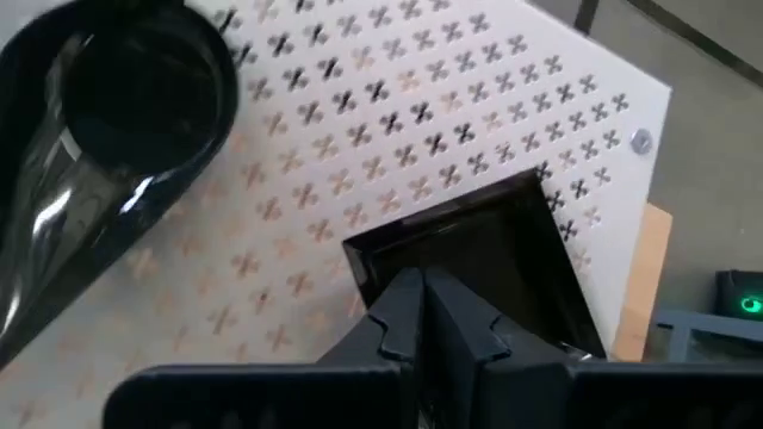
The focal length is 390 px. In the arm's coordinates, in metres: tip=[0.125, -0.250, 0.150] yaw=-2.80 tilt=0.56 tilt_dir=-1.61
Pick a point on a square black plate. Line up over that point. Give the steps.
Square black plate: pixel (485, 236)
Spot straight below the gripper: (414, 280)
Gap right in the image: about 0.026 m
Gap up in the image: about 0.014 m
Image right, in the arm's axes = (cos(yaw), sin(yaw)) = (cos(-2.80), sin(-2.80)) = (-0.942, -0.335)
Image up, in the arm's axes = (-sin(yaw), cos(yaw)) = (0.335, -0.942)
Move = gap right * image right + gap up * image up = 0.026 * (-0.942, -0.335) + 0.014 * (0.335, -0.942) = (-0.020, -0.022) m
Goal = tip + move = (0.125, -0.250) + (-0.020, -0.022) = (0.105, -0.272) m
Distance to move = sqrt((-0.020)^2 + (-0.022)^2) = 0.030 m
Lined up before the move (within 0.02 m)? 0.030 >= 0.02, so no
